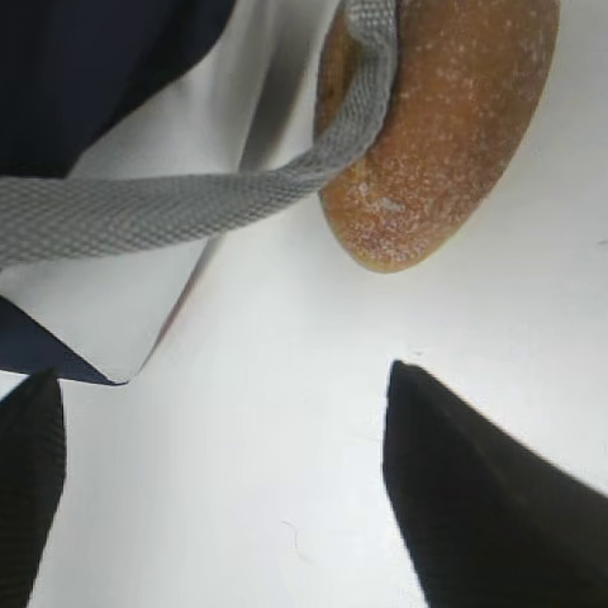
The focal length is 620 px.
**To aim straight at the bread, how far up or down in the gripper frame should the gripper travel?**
5.8 centimeters up

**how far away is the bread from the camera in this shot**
17.4 centimeters

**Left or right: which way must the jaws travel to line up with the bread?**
Right

